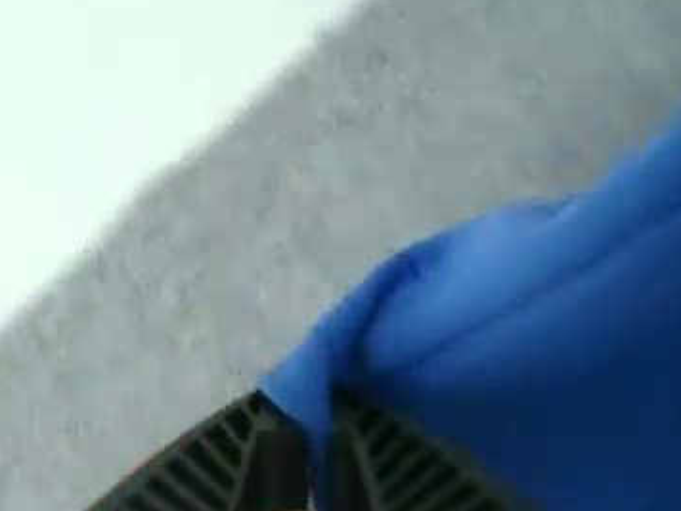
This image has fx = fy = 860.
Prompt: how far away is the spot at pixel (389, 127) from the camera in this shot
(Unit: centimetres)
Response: Somewhere near 35.3 centimetres.

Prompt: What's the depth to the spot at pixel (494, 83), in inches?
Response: It's 13.1 inches away.

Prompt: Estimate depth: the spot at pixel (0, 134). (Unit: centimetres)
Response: Looks like 36.2 centimetres.

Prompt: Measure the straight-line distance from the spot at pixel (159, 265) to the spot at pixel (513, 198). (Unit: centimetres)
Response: Just about 17.0 centimetres.

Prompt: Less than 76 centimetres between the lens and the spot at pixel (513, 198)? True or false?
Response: True.

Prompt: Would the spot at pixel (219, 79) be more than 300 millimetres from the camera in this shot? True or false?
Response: True.

